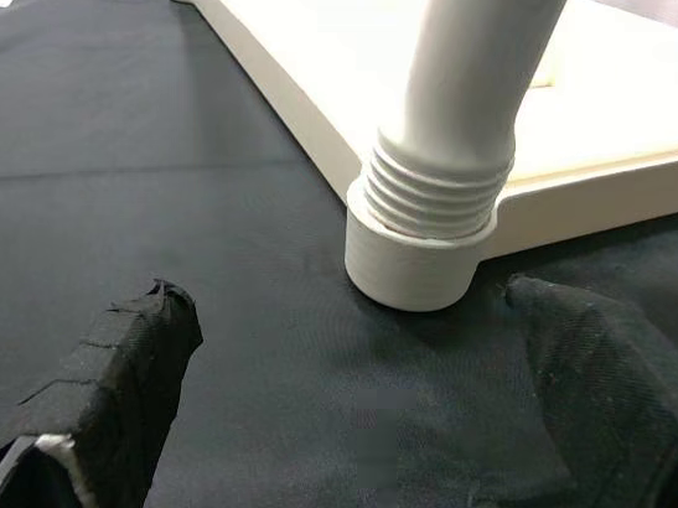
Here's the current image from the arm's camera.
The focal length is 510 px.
camera to the spot at 191,337 distance pls
Answer in mm. A rough figure will do.

~102 mm.

How much distance lies between the spot at 8,373 and the spot at 175,359, point to point? Answer in mm. A rough figure will do.

~108 mm.

please estimate depth for the spot at 175,359
Answer in mm. A rough figure will do.

~91 mm.

Estimate the distance from the camera to the spot at 619,485. Answer in mm. A rough figure will do.

~71 mm.

From the camera, how far is the spot at 8,373? Answer in mm. A rough figure will do.

~161 mm.

